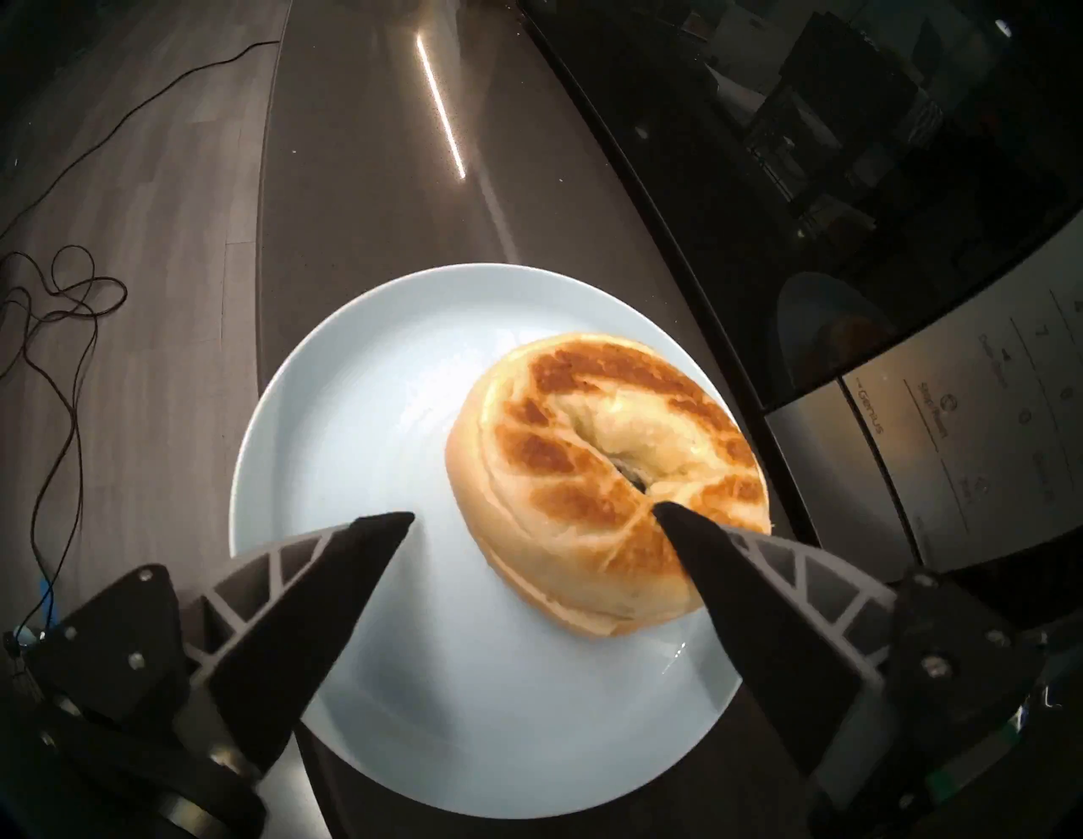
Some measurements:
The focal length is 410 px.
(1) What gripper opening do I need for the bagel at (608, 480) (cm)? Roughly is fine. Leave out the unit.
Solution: 7
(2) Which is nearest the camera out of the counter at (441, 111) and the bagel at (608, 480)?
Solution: bagel
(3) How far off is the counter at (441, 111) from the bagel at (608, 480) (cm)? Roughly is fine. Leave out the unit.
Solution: 24
